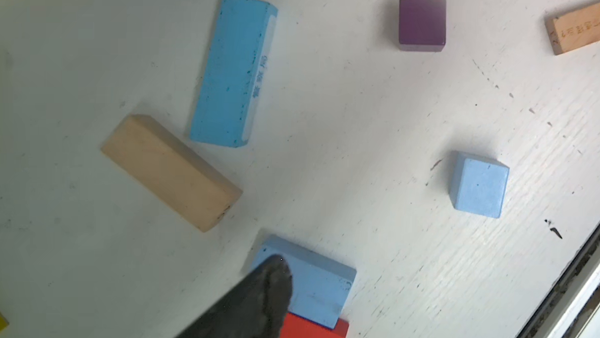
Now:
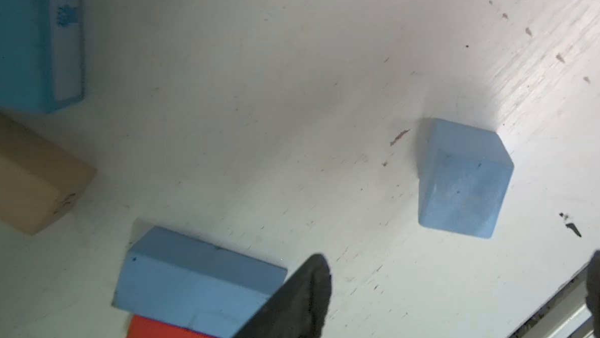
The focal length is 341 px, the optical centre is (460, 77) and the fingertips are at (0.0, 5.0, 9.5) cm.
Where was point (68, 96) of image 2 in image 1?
[245, 138]
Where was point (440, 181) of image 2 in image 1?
[465, 179]
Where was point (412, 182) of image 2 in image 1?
[444, 197]
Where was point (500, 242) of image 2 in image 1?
[506, 243]
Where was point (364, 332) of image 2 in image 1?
[408, 329]
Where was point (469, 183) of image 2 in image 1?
[483, 178]
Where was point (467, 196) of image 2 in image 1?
[483, 188]
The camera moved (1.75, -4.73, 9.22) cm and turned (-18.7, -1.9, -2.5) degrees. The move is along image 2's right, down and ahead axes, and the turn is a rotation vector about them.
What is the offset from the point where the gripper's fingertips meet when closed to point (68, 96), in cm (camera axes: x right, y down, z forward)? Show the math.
In image 1: (245, 138)
Lens distortion: small
With the camera's turn undone = (245, 138) rotated by (18.7, 1.9, 2.5) degrees = (261, 17)
Shift in x = 261 - 68 = 193 px
Pixels from centre = 261 - 460 = -199 px
Depth = (focal length * move right - pixels from centre * move ahead) / shift = (341 * 1.75 - (-199) * 9.22) / 193 = (596.75 - (-1834.78)) / 193 = 2431.53 / 193 = 12.6 cm
Right of the camera ≈ -14.6 cm
Down from the camera ≈ 0.6 cm
From the fingertips = (right, down, depth) - fingertips = (-14.6, 0.6, 12.6) - (0.0, 5.0, 9.5) = (-14.6, -4.4, 3.1) cm
Between the fingers? no
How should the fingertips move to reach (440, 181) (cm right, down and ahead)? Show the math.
In image 1: (465, 179)
Lens distortion: small
With the camera's turn undone = (465, 179) rotated by (18.7, 1.9, 2.5) degrees = (474, 65)
Shift in y = 65 - 181 = -116 px
Pixels from centre = 65 - 77 = -12 px
Depth = (focal length * move down - pixels from centre * move ahead) / shift = (341 * (-4.73) - (-12) * 9.22) / (-116) = (-1612.93 - (-110.64)) / (-116) = -1502.29 / (-116) = 13.0 cm
Right of the camera ≈ -0.7 cm
Down from the camera ≈ 3.7 cm
From the fingertips = (right, down, depth) - fingertips = (-0.7, 3.7, 13.0) - (0.0, 5.0, 9.5) = (-0.7, -1.3, 3.5) cm
Between the fingers? no
